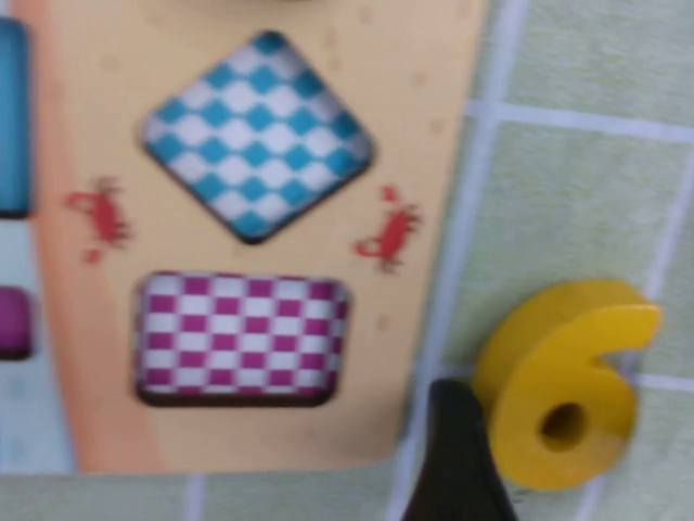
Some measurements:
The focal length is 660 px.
### If I'm looking through this camera, how far away is the surface at <659, 128>? Tell me briefly.
Around 112mm.

### Camera distance of the blue-checked diamond? Tell me briefly.
About 100mm.

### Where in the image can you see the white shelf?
There isn't a white shelf in this view.

